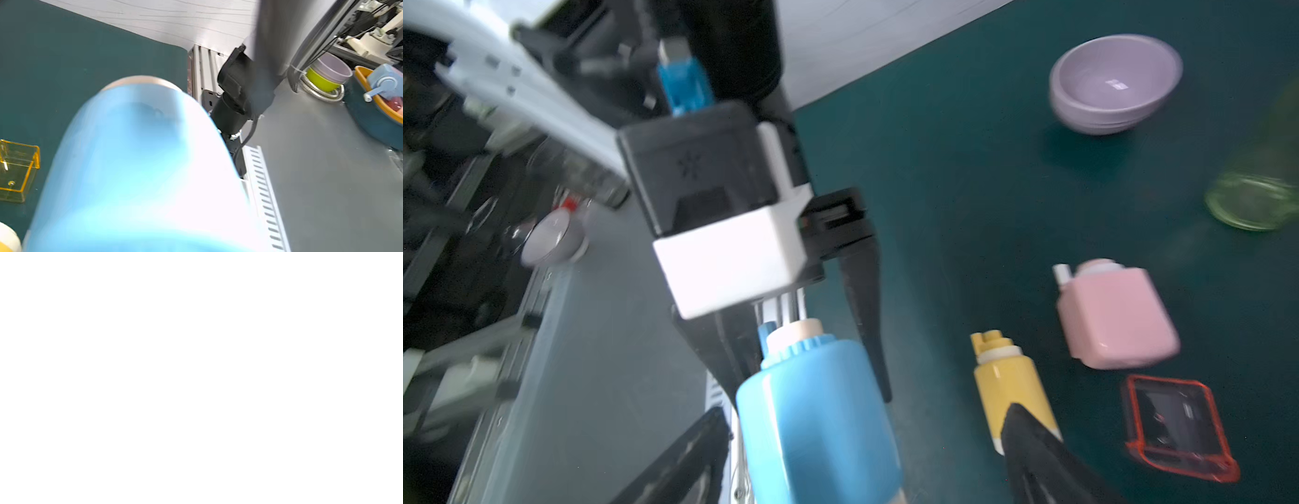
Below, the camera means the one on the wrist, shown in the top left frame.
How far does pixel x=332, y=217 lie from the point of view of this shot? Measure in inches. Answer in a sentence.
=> The camera is separated from pixel x=332, y=217 by 18.0 inches.
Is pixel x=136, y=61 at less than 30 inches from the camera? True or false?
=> True.
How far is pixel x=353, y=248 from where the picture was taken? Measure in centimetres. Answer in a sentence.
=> In camera coordinates, pixel x=353, y=248 has a depth of 43.3 centimetres.
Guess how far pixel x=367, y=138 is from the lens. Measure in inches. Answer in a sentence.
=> Pixel x=367, y=138 appears at a camera distance of 28.2 inches.
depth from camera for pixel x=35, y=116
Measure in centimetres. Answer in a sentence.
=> The camera is separated from pixel x=35, y=116 by 31.8 centimetres.
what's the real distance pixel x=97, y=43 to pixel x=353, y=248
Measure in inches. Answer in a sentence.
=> Pixel x=97, y=43 and pixel x=353, y=248 sit about 23.0 inches from each other.
